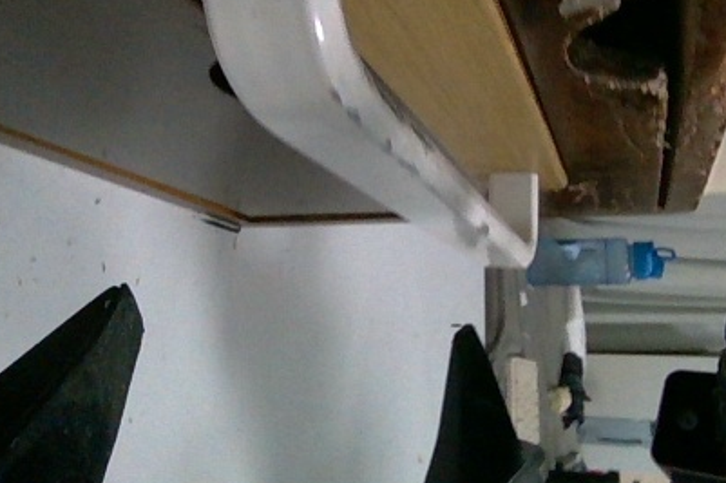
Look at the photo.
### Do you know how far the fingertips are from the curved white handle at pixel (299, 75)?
44 millimetres

